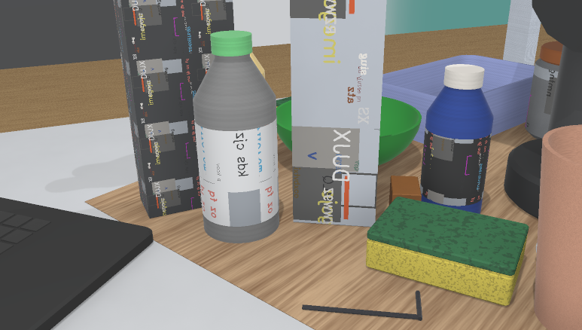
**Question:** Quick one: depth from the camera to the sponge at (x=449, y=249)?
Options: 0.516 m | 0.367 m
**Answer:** 0.367 m

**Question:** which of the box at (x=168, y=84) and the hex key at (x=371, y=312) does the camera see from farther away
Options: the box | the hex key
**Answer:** the box

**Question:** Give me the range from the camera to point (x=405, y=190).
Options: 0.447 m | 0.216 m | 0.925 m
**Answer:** 0.447 m

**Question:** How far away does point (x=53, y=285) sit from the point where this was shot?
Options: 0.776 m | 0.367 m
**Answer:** 0.367 m

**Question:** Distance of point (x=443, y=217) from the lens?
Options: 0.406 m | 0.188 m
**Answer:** 0.406 m

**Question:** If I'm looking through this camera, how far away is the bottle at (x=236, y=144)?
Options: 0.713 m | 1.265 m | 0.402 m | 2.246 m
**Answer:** 0.402 m

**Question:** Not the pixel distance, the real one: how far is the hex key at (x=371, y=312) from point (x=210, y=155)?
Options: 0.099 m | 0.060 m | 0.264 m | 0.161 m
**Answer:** 0.161 m

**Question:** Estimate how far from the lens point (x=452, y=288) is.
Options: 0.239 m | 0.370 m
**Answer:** 0.370 m

